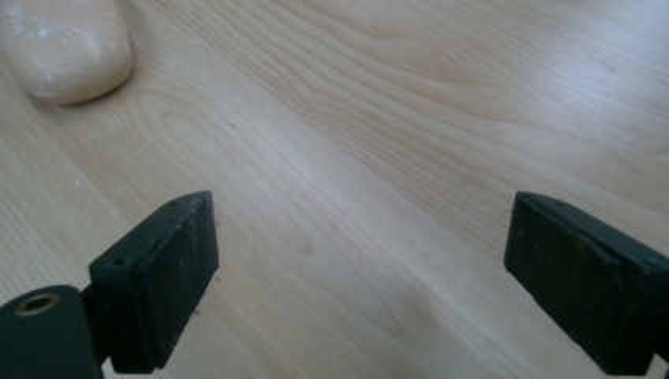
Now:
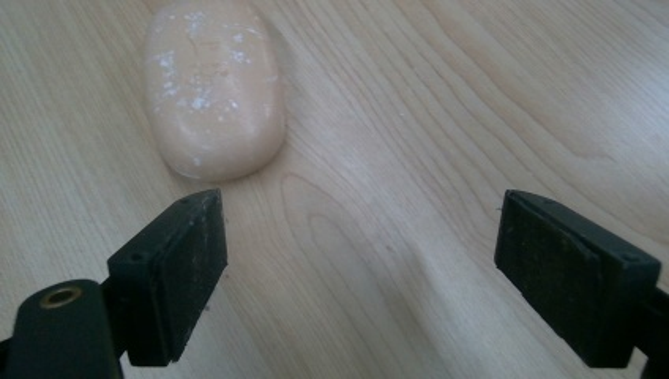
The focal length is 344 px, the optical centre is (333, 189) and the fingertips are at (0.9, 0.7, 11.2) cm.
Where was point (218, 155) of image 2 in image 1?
[66, 68]
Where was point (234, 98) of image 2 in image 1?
[75, 25]
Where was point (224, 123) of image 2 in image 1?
[68, 43]
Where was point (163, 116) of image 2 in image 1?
[14, 48]
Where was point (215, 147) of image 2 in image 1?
[62, 62]
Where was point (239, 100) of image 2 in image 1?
[79, 26]
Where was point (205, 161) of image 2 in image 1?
[56, 75]
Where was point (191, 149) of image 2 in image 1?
[41, 67]
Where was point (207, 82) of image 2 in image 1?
[50, 19]
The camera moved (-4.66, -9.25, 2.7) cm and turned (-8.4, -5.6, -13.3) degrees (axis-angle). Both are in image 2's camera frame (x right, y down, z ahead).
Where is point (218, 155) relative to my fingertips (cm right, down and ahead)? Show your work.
Same point in image 1: (66, 68)
Lens distortion: small
Corrected for the turn = (66, 68) rotated by (8.4, 5.6, 13.3) degrees = (139, -38)
Disparity in y = -38 − 155 = -193 px
Pixels from centre = -38 − 189 = -227 px
Depth = (focal length × move down − pixels from centre × move ahead) ÷ disparity = (344 × (-9.25) − (-227) × 2.7) ÷ (-193) = (-3182 − (-612.9)) ÷ (-193) = -2569.1 ÷ (-193) = 13.3 cm
Right of the camera = (x − centre x) × depth ÷ focal length = (218 − 333) × 13.3 ÷ 344 = -4.4 cm
Down from the camera = (y − centre y) × depth ÷ focal length = (155 − 189) × 13.3 ÷ 344 = -1.3 cm
From the fingertips = (right, down, depth) − fingertips = (-4.4, -1.3, 13.3) − (0.9, 0.7, 11.2) = (-5.3, -2.0, 2.1) cm
Between the fingers? no
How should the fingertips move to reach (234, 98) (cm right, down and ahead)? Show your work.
Same point in image 1: (75, 25)
Lens distortion: small
Corrected for the turn = (75, 25) rotated by (8.4, 5.6, 13.3) degrees = (153, -84)
Disparity in y = -84 − 98 = -182 px
Pixels from centre = -84 − 189 = -273 px
Depth = (focal length × move down − pixels from centre × move ahead) ÷ disparity = (344 × (-9.25) − (-273) × 2.7) ÷ (-182) = (-3182 − (-737.1)) ÷ (-182) = -2444.9 ÷ (-182) = 13.4 cm
Right of the camera = (x − centre x) × depth ÷ focal length = (234 − 333) × 13.4 ÷ 344 = -3.9 cm
Down from the camera = (y − centre y) × depth ÷ focal length = (98 − 189) × 13.4 ÷ 344 = -3.5 cm
From the fingertips = (right, down, depth) − fingertips = (-3.9, -3.5, 13.4) − (0.9, 0.7, 11.2) = (-4.8, -4.2, 2.2) cm
Between the fingers? no
